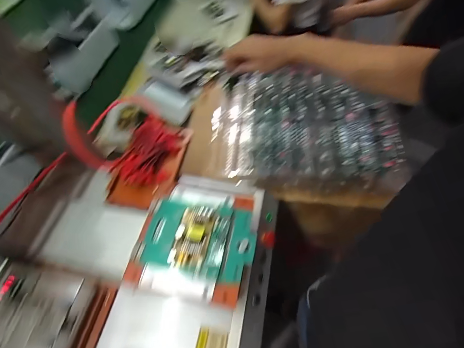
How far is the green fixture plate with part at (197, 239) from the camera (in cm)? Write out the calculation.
Opposite edges: (141, 242), (255, 242)
Physical size ≈ 20.2 cm
Size in pixels = 255 − 141 = 114 px
Focal length ≈ 240 px
Depth = focal length × physical size / size in pixels = 240 × 20.2 / 114 = 42.5 cm
